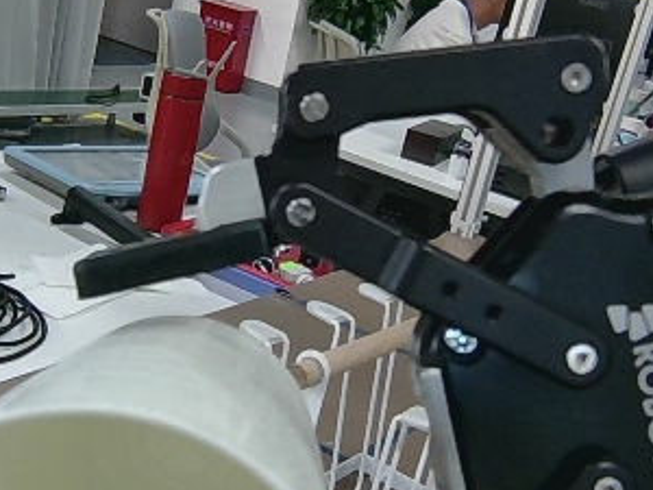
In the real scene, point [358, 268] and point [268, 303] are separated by 85.9 cm, point to point.
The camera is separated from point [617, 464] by 19.4 cm.
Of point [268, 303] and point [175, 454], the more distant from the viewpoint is point [268, 303].
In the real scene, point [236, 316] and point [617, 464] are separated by 79.9 cm, point to point.
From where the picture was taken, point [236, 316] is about 98.0 cm away.
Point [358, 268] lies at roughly 18.5 cm from the camera.
